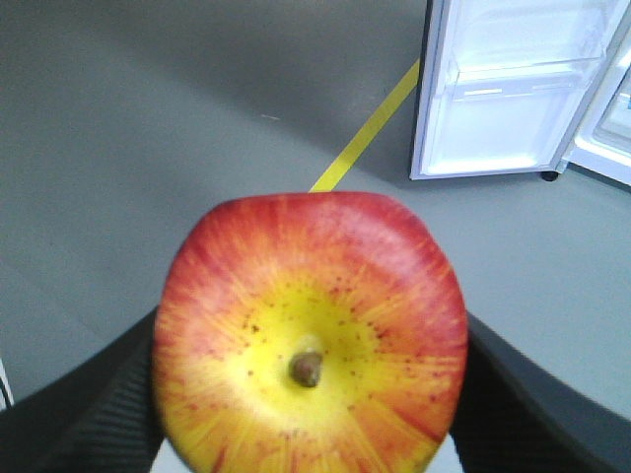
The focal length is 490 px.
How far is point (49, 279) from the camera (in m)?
1.331
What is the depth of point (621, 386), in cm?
104.6
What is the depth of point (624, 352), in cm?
108.3
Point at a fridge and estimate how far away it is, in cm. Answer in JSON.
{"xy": [525, 91], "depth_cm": 102.0}
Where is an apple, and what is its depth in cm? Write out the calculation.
Pixel: (310, 354)
Edge pixels: (155, 332), (466, 332)
Size in the image = 466 − 155 = 311 px
Real size ≈ 6.4 cm
Distance from the camera = focal length × real size ÷ size in the image = 490 × 6.4 ÷ 311 = 10.1 cm
